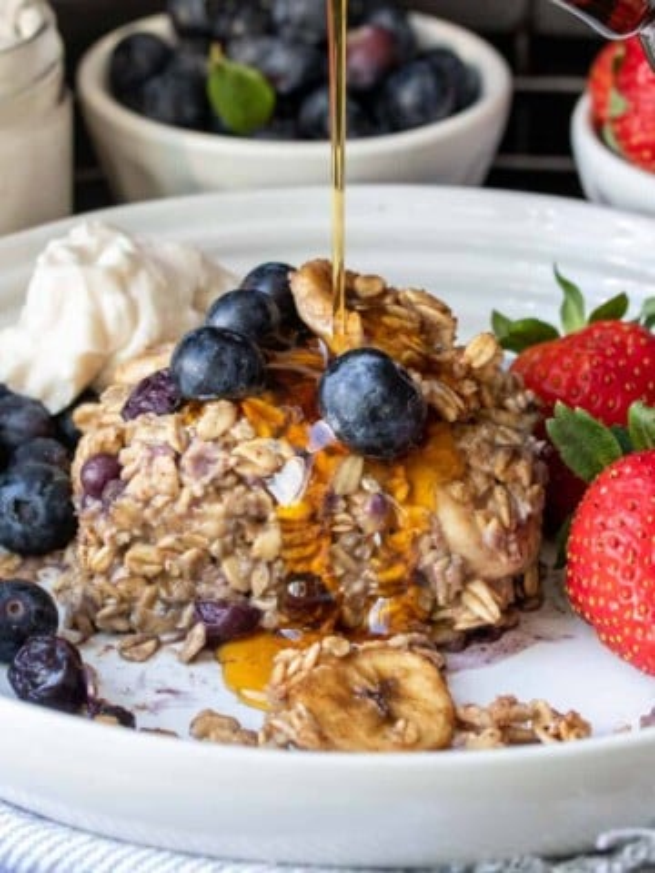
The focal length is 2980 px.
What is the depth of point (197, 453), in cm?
46.6
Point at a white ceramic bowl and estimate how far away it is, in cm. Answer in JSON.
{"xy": [292, 164], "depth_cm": 59.5}
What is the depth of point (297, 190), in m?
0.59
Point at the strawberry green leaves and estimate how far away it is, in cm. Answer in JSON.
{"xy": [568, 319], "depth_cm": 52.2}
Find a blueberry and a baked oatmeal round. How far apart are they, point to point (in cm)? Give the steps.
Blueberry: pixel (372, 404), depth ≈ 45.4 cm
Baked oatmeal round: pixel (317, 491), depth ≈ 46.3 cm
Gap across the image ≈ 1.6 cm
Depth gap = 46.3 − 45.4 = 0.9 cm
Distance = √(gap across the image² + depth gap²) = √(1.6² + 0.9²) = 1.8 cm
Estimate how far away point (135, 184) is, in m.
0.62
